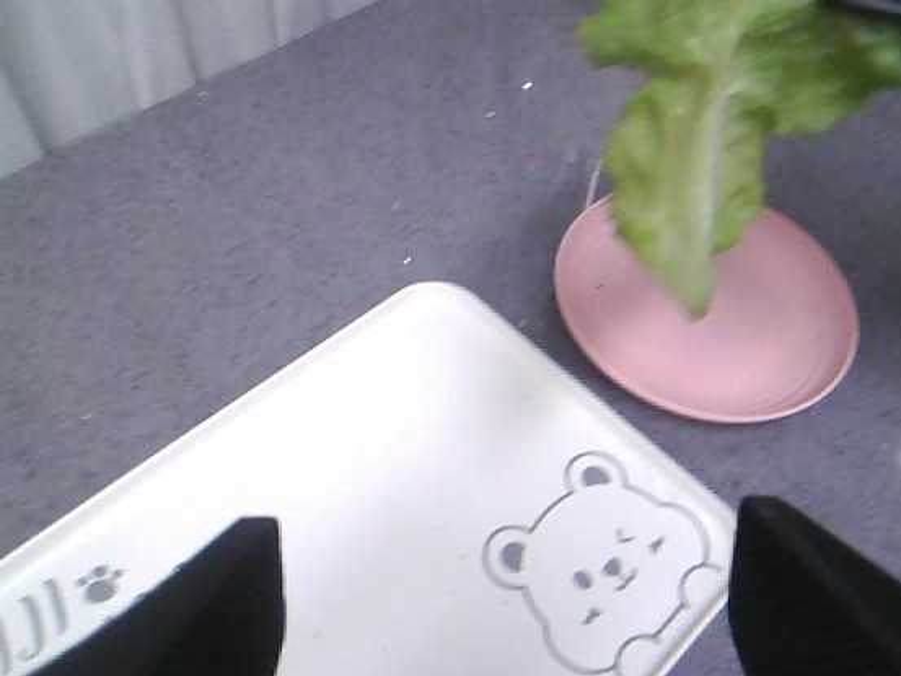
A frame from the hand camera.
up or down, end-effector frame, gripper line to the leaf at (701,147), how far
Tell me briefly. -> 3.2 cm up relative to the gripper axis.
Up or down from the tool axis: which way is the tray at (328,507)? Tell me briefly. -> You'd move down.
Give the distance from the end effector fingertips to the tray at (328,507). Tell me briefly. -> 34.2 cm in a straight line.
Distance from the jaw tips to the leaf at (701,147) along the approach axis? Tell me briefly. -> Looks like 21.6 cm.
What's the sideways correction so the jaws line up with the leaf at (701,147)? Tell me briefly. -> Something like 8.0 cm right.
